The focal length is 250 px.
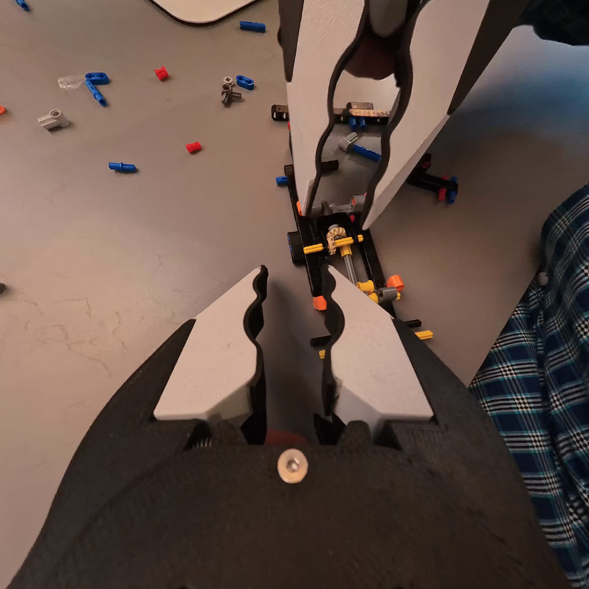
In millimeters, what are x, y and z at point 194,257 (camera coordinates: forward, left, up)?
(164, 66, 25)

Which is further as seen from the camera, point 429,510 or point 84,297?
point 84,297

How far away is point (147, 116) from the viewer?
19.3 centimetres

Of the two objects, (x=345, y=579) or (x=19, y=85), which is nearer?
(x=345, y=579)

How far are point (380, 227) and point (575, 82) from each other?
0.293 metres

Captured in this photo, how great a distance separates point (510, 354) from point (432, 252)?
0.085 m

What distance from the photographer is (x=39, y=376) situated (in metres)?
0.135

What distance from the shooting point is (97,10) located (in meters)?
0.221

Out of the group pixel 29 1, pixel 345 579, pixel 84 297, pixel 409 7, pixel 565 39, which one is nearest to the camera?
pixel 345 579

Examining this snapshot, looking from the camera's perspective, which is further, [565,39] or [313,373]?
[565,39]

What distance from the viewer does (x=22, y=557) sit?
113 mm

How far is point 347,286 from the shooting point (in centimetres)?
11.2

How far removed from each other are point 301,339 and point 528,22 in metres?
0.276

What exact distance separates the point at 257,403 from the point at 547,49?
46.2 centimetres

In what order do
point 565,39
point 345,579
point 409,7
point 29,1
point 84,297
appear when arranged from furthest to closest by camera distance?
point 29,1 → point 565,39 → point 84,297 → point 409,7 → point 345,579

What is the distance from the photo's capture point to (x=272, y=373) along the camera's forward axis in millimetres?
148

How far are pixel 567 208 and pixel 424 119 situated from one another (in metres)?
0.118

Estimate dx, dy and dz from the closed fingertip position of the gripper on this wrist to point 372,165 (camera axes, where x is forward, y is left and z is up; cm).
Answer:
(4.9, -6.3, 8.9)

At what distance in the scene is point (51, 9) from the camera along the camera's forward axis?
0.217 m

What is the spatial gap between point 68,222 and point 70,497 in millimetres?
178

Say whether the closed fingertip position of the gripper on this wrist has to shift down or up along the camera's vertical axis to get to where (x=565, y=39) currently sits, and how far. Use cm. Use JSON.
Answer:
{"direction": "up", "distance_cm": 17.1}

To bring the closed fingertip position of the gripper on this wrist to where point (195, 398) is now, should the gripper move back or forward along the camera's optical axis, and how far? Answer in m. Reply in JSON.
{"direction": "back", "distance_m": 0.086}

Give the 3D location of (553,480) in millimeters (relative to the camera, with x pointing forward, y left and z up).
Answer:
(136, -143, -102)

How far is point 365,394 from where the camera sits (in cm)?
6.7

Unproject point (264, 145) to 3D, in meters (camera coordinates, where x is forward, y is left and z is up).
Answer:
(0.196, 0.024, 0.118)

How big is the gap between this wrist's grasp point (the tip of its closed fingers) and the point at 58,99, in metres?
0.229

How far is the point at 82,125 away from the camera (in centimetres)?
18.5
